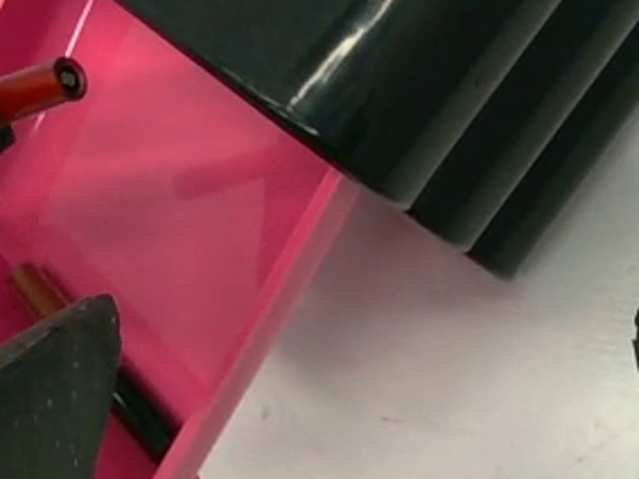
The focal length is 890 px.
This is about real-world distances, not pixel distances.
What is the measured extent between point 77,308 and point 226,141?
0.566 feet

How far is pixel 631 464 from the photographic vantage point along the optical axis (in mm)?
345

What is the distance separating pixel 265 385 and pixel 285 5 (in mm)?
227

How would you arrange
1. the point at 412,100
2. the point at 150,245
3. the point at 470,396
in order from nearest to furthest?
1. the point at 412,100
2. the point at 150,245
3. the point at 470,396

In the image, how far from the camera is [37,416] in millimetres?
119

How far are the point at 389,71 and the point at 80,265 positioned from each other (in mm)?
166

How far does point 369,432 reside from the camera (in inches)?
15.64

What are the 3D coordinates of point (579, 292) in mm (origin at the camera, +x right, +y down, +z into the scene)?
(109, 22, 369)

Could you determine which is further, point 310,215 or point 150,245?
point 150,245

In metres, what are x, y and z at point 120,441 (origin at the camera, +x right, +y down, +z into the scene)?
(-0.067, 0.068, 0.312)

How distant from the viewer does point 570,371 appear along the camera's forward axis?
1.193 feet

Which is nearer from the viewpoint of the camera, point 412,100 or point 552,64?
point 412,100

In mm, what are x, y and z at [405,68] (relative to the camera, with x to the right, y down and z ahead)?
(23, -46, 236)

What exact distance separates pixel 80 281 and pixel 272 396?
118mm

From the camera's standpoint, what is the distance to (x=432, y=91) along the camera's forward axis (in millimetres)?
240

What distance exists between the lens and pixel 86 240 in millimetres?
346

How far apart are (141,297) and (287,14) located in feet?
0.436

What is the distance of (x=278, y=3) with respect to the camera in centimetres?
24.3

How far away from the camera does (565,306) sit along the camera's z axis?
0.370m

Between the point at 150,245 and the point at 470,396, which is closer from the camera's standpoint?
the point at 150,245

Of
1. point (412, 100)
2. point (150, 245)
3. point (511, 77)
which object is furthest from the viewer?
point (150, 245)

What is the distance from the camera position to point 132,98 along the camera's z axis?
334 mm

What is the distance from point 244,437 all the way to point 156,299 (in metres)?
0.124
